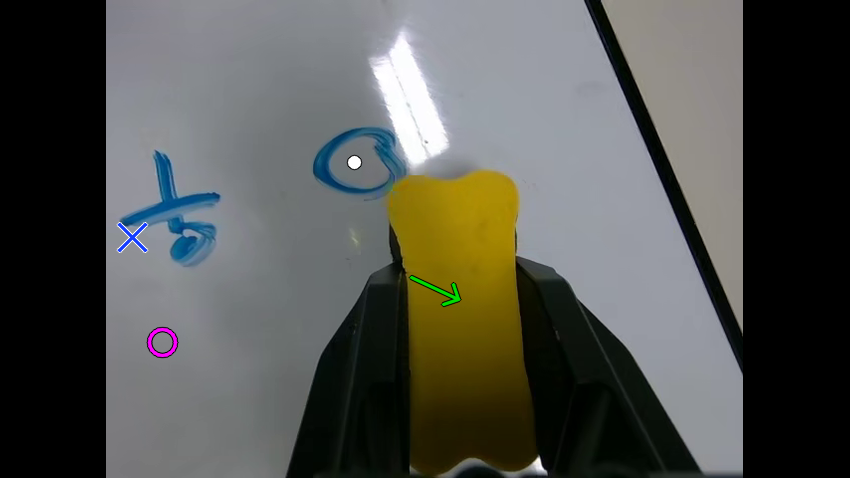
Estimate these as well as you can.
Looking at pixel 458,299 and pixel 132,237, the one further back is pixel 132,237.
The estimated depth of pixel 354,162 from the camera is twelve centimetres.
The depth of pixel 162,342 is eleven centimetres.
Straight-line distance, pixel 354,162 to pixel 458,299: six centimetres.
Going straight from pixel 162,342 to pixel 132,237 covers three centimetres.
